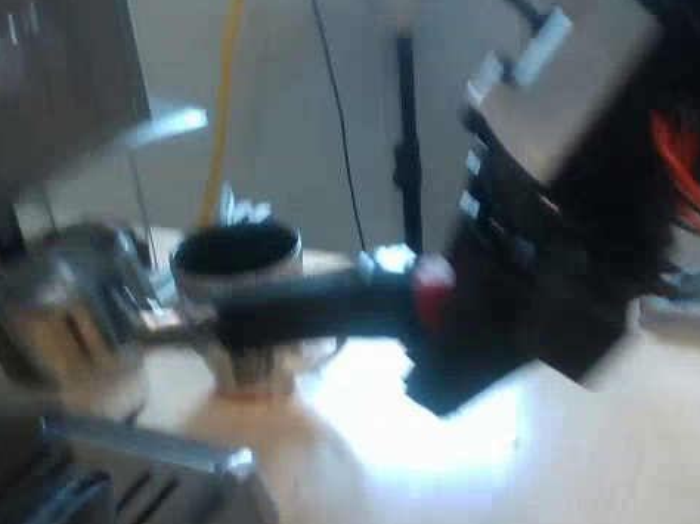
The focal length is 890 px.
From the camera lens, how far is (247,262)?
584 millimetres

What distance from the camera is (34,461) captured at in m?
0.46

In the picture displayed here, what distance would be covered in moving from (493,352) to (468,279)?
0.03m

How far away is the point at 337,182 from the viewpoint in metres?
1.32

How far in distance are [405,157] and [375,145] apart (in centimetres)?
11.0

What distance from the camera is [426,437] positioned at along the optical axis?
0.53m

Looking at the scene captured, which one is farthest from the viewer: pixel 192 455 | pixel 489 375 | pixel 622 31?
pixel 192 455

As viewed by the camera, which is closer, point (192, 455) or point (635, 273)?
point (635, 273)

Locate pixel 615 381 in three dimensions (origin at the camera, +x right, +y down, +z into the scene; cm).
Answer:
(17.1, 7.7, 56.8)

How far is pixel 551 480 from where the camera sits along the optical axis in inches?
19.31

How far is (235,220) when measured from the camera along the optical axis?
1.945 feet

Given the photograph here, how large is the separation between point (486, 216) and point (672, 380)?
1.106ft

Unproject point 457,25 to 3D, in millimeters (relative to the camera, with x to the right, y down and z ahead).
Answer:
(134, -294, 1139)

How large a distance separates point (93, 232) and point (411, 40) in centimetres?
54.4

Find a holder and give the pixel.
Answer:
[84,313]

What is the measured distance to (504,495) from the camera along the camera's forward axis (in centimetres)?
48.4

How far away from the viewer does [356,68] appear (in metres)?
1.22

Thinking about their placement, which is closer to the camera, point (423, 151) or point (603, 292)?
point (603, 292)
